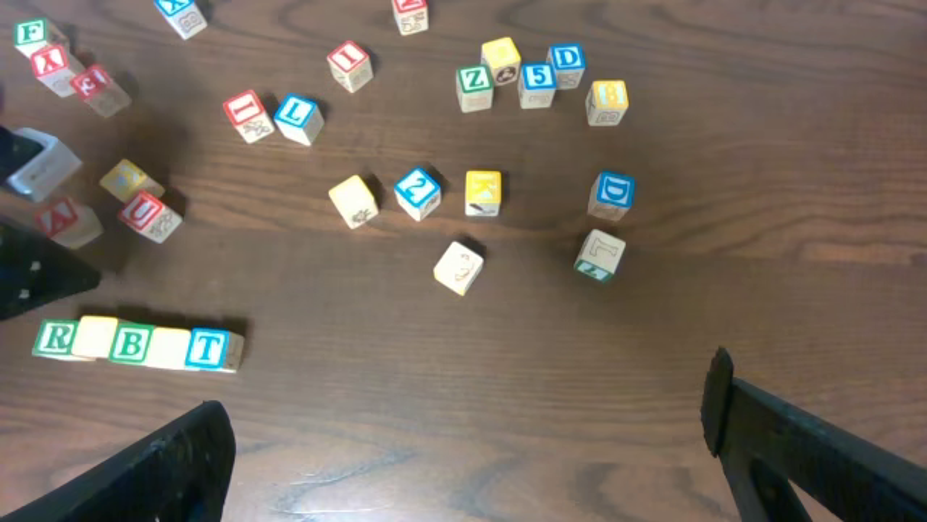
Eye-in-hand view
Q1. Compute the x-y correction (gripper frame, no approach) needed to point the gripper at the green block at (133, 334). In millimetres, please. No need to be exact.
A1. 257 to the left / 135 down

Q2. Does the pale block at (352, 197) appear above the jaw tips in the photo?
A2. yes

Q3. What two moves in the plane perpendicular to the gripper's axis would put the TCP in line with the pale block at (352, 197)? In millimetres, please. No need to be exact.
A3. 93 to the left / 49 down

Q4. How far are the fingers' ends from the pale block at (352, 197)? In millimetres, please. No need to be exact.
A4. 334

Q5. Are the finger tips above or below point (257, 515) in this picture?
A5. above

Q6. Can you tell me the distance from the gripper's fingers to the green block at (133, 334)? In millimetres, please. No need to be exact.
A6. 373

